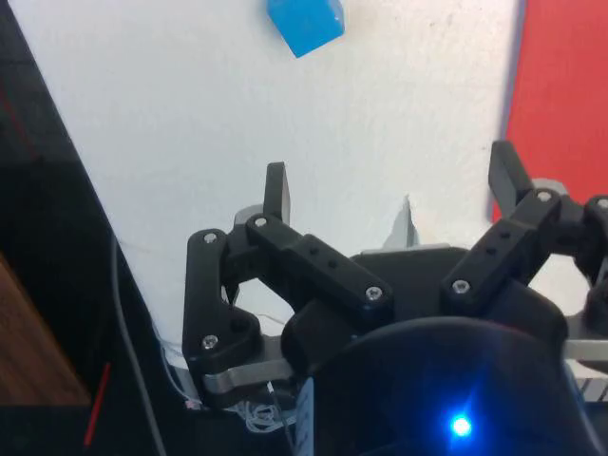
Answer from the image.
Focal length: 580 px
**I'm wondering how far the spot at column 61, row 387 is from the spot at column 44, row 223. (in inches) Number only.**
21.1

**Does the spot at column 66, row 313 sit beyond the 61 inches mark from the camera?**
Yes.

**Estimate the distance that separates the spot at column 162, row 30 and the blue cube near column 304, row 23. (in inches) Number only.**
5.9

